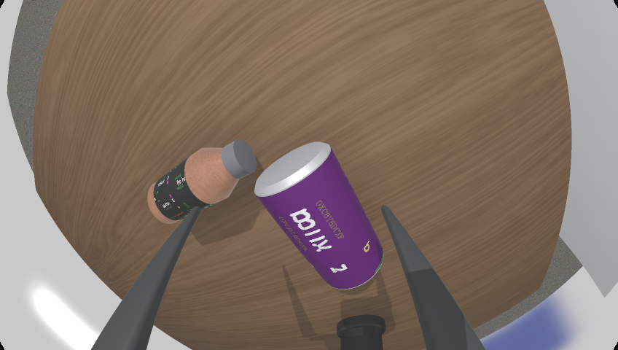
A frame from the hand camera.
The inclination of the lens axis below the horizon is 63 deg.
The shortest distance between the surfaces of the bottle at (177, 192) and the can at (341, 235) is 0.6 centimeters.
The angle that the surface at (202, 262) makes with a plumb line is 90 deg.
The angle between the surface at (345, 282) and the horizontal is 5 deg.
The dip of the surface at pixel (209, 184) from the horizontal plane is 27 deg.
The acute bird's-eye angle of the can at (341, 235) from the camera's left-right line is 60 deg.
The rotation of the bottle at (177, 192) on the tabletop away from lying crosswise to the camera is 28 deg.
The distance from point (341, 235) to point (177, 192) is 14.1 centimeters.
